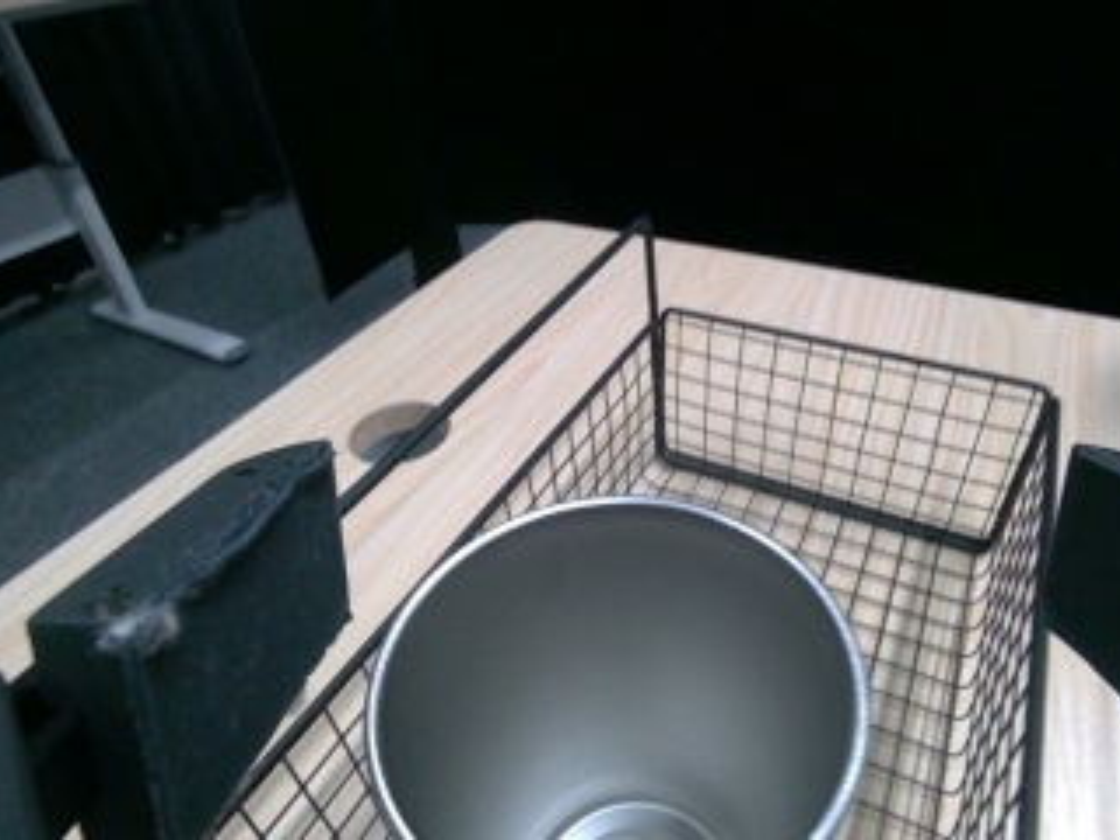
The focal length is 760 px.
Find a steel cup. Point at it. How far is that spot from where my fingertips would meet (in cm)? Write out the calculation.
Where the fingertips would meet: pixel (691, 470), depth ≈ 11.4 cm
Steel cup: pixel (621, 673), depth ≈ 18.7 cm
Forward = object depth − fingertip depth = 18.7 − 11.4 = 7.3 cm
Right of the fingertips ≈ -1.1 cm
Down from the fingertips ≈ 5.5 cm
Distance = √(forward² + right² + down²) = √(7.3² + (-1.1)² + 5.5²) = 9.2 cm
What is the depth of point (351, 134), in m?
1.435
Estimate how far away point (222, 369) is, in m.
1.680
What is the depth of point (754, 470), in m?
0.346
